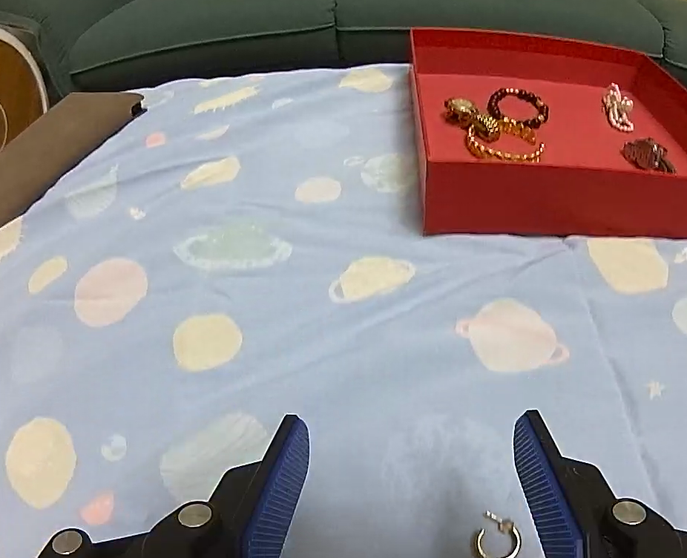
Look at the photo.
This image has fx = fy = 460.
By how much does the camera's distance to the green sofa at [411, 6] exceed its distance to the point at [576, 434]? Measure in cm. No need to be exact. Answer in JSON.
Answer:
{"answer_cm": 63}
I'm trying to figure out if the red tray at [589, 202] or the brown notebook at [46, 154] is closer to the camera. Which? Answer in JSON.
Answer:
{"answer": "red tray"}
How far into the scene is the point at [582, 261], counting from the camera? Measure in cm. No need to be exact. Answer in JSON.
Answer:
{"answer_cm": 23}
